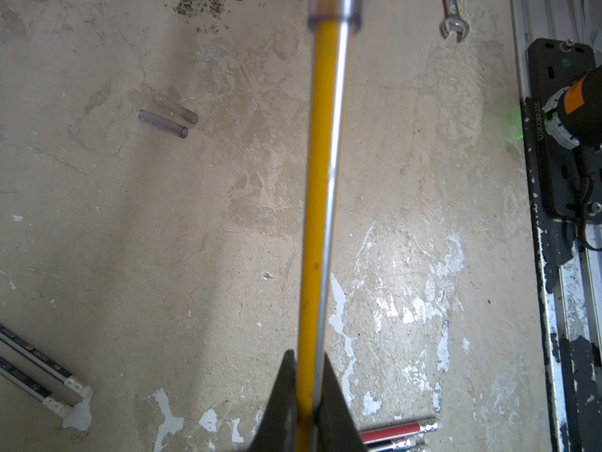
Measured from the camera, the wrench at (x=453, y=23) sits behind the yellow pencil at (x=323, y=195) by 0.23 m.
Measured from the camera, the surface at (x=196, y=63) sits behind the surface at (x=98, y=306) by 0.05 m.
Relative to the camera, the surface at (x=154, y=389) sits at a depth of 0.20 m.
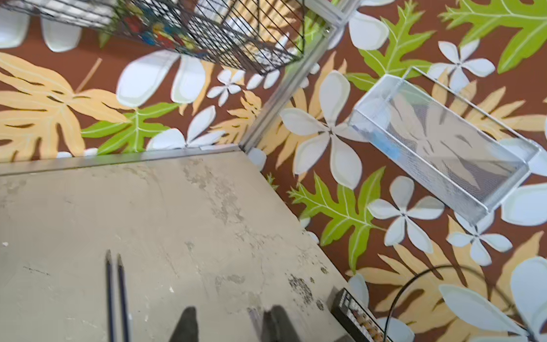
Measured from the camera, the surface at (x=169, y=127) sits behind the surface at (x=31, y=338) by 0.33 m.
Measured from the camera, the surface at (x=372, y=294) sits behind the surface at (x=222, y=265) by 0.26 m.
Relative to the camera, the surface at (x=104, y=210) sits at a depth of 0.47 m.
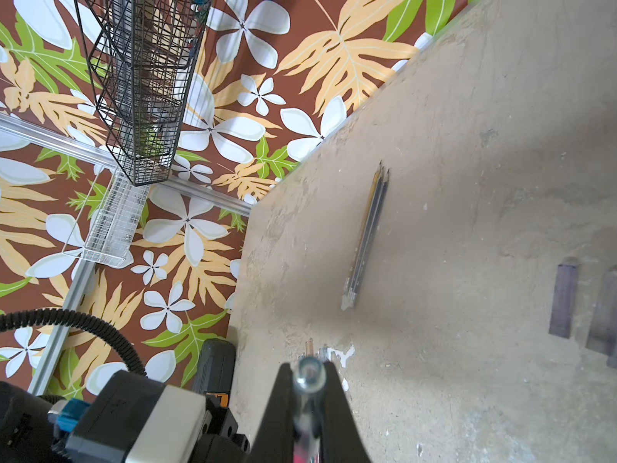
Measured from the camera, the surface at (x=119, y=120) sits behind the translucent protective cover at (x=309, y=378) by 0.55 m.
Relative to the camera, the surface at (x=37, y=72) sits at a depth of 0.52 m.
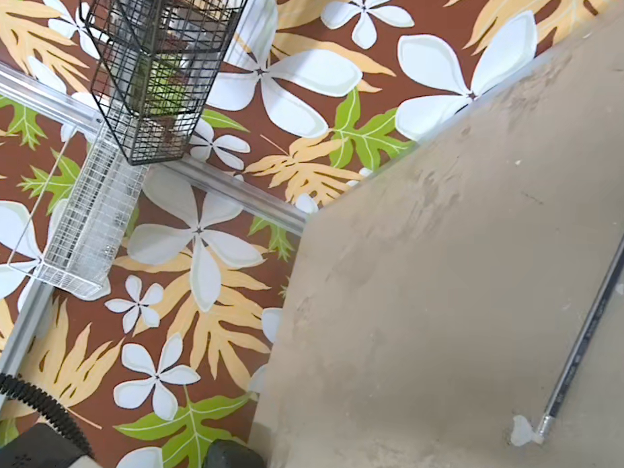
Measured from the camera, the surface at (x=94, y=92) sits behind the surface at (x=518, y=8) by 0.30 m.
Relative to the camera, the surface at (x=459, y=376) sits at a depth of 0.39 m.
